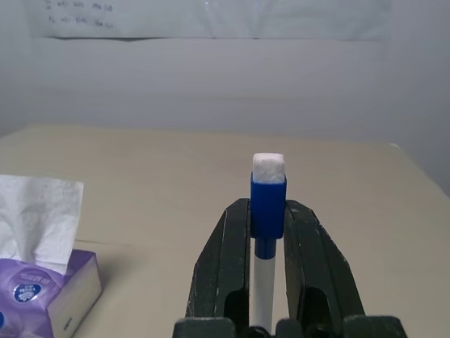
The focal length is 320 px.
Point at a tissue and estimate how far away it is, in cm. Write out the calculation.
Pixel: (28, 216)
Edge pixels: (19, 260), (31, 177)
Size in the image = √((31 - 19)² + (260 - 177)²) = 84 px
Actual size ≈ 8.9 cm
Depth = focal length × actual size / size in the image = 320 × 8.9 / 84 = 33.9 cm
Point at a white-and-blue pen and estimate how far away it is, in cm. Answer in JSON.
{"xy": [269, 178], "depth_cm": 11.5}
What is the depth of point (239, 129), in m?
1.45
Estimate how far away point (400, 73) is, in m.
1.28
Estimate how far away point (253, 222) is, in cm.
12.1
